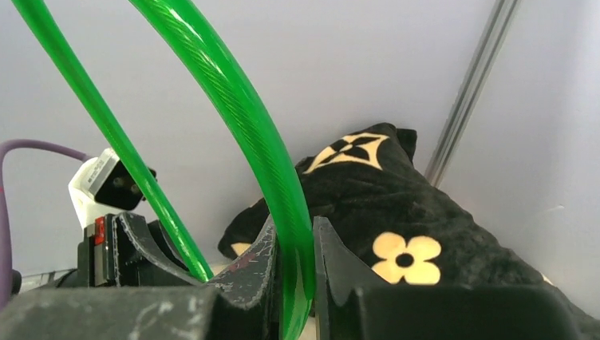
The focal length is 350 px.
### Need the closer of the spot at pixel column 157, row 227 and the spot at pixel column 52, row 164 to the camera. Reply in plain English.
The spot at pixel column 157, row 227.

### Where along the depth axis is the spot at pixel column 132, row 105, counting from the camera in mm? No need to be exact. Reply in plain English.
Roughly 516 mm from the viewpoint.

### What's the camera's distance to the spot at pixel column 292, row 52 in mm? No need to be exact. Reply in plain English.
552 mm or so.

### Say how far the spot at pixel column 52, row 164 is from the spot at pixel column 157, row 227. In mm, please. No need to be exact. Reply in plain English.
Around 356 mm, point to point.

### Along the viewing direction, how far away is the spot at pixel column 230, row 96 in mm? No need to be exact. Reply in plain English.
Close to 88 mm.

